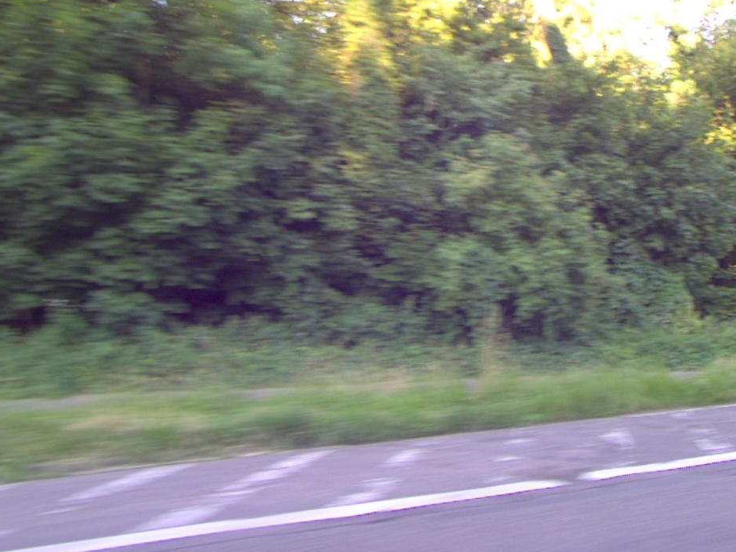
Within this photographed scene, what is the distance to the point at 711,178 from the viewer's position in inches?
799

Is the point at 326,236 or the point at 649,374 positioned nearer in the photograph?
the point at 649,374

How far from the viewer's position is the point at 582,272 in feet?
50.2

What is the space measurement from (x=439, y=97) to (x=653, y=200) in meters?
6.51

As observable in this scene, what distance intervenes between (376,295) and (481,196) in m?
2.88

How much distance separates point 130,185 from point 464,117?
24.7 feet

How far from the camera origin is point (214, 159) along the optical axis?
12.8m

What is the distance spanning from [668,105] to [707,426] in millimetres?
14026

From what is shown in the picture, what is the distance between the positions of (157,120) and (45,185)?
12.6 ft

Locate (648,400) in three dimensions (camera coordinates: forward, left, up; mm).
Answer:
(10907, -3990, -1706)

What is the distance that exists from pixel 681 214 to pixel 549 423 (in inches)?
503

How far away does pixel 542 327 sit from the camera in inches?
593

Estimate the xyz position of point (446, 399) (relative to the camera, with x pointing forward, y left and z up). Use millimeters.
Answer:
(10304, -1042, -1566)

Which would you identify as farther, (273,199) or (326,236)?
(326,236)

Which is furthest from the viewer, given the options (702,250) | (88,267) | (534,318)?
(702,250)

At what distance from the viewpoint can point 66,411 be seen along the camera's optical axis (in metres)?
8.57

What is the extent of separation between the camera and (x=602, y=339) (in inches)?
654

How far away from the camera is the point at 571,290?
15.6 meters

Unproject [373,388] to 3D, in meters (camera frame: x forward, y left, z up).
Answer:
(10.02, -0.08, -1.38)

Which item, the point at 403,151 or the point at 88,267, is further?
the point at 403,151

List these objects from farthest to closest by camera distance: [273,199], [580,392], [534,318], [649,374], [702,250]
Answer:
[702,250]
[534,318]
[273,199]
[649,374]
[580,392]

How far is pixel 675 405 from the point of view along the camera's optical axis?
1050cm

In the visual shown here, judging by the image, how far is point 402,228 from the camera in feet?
48.5
